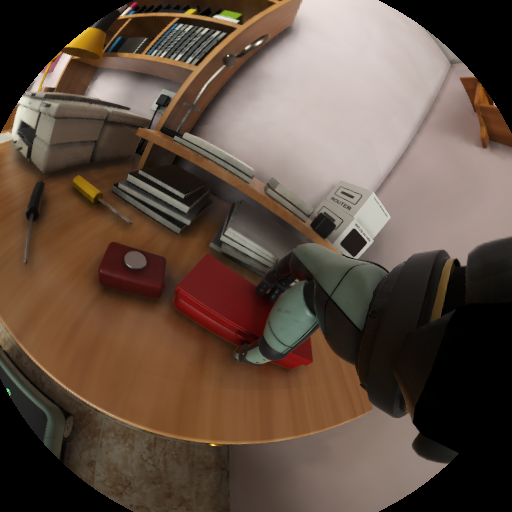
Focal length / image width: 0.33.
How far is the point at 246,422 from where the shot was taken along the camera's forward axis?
3.98 inches

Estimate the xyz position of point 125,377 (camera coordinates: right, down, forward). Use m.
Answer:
(-0.098, 0.091, 0.078)

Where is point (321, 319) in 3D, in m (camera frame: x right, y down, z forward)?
(0.030, 0.029, 0.070)

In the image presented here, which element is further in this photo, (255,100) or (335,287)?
(255,100)

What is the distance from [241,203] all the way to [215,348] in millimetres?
350

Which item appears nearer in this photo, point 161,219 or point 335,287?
point 335,287

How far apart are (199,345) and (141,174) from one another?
0.276 m

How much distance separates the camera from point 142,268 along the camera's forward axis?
13.6 cm

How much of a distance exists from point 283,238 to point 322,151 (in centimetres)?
33.7

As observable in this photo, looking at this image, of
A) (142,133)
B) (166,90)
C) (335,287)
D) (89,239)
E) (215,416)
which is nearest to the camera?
(335,287)

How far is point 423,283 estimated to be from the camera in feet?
0.096

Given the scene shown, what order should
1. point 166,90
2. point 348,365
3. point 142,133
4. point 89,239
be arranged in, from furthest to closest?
1. point 166,90
2. point 348,365
3. point 142,133
4. point 89,239

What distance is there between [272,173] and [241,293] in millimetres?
436

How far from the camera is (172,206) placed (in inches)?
9.76

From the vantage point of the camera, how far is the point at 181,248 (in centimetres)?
23.6

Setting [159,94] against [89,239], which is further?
[159,94]

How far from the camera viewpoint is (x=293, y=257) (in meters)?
0.127

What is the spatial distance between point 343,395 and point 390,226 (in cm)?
47.5

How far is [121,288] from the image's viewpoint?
0.405 feet

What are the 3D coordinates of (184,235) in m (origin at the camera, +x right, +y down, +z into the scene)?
(-0.118, -0.034, 0.264)

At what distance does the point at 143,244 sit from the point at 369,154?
706 mm

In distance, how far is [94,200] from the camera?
6.30 inches

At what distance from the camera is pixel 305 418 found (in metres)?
0.127
